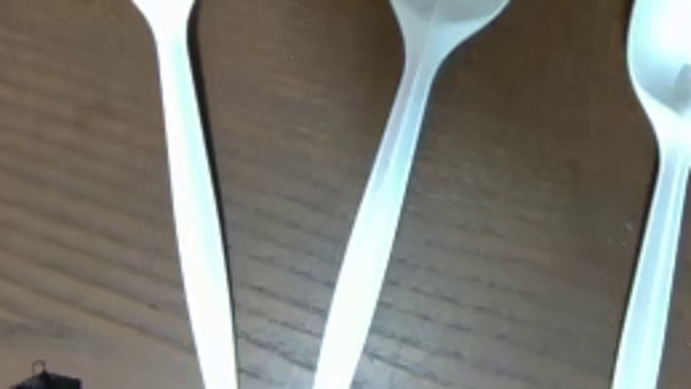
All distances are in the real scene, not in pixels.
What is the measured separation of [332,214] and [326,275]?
0.65 inches

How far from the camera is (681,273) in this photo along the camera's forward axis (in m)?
0.225

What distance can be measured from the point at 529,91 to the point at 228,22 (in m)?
0.083

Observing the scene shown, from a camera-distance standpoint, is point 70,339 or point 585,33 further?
point 70,339

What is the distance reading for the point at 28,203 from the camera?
250 millimetres

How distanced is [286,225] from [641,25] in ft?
0.355

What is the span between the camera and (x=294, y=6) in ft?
0.767

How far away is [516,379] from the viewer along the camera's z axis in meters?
0.235

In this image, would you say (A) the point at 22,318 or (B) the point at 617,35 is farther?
(A) the point at 22,318

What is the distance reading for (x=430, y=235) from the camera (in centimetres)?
23.5

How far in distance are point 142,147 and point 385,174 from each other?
66 mm

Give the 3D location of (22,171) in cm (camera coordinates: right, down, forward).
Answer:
(-8.5, -0.7, 24.9)

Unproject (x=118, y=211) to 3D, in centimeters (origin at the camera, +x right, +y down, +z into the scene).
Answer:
(-5.9, 0.4, 24.6)

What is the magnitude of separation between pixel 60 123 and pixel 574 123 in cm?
13.8

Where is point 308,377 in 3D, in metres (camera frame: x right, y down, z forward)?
(-0.009, 0.049, 0.243)

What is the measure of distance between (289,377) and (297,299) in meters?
0.021

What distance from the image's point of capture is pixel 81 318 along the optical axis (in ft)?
0.823

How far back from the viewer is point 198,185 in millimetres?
242

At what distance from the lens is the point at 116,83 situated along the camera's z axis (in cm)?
24.3

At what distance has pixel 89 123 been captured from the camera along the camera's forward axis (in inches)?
9.65

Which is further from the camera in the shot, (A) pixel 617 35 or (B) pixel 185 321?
(B) pixel 185 321
